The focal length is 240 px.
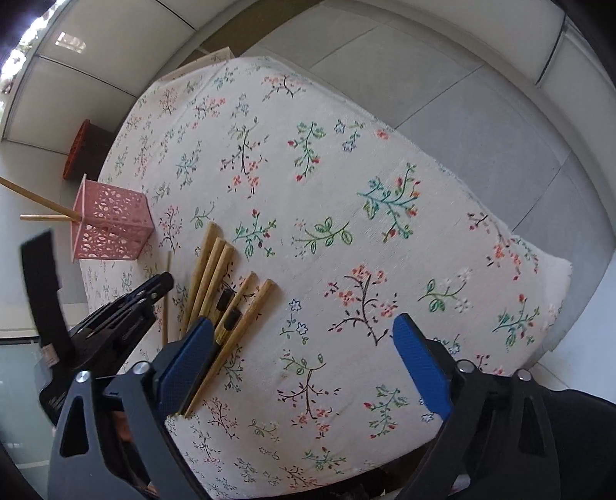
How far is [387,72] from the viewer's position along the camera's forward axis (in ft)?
1.321

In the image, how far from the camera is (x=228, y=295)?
0.653 feet

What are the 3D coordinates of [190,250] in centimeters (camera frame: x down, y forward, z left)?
(-0.4, 22.3, 11.6)

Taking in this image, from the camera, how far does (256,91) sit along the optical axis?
203mm

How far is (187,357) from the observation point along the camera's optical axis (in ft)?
0.267

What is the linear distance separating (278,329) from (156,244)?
18.8 cm

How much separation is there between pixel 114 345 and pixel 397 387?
7.68 inches

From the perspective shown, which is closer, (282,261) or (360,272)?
(360,272)

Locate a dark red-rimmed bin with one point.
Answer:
(87, 150)

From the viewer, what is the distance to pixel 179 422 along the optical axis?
23.5 centimetres

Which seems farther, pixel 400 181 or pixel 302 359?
pixel 302 359

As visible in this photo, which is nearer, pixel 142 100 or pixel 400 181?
pixel 400 181

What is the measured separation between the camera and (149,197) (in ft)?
0.866

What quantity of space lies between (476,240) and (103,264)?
53.3 centimetres

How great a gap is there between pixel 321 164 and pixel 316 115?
4.7cm

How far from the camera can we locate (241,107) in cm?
21.0

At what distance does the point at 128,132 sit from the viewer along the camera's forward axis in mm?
303

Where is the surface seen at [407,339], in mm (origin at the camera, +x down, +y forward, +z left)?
(37, 92, -45)
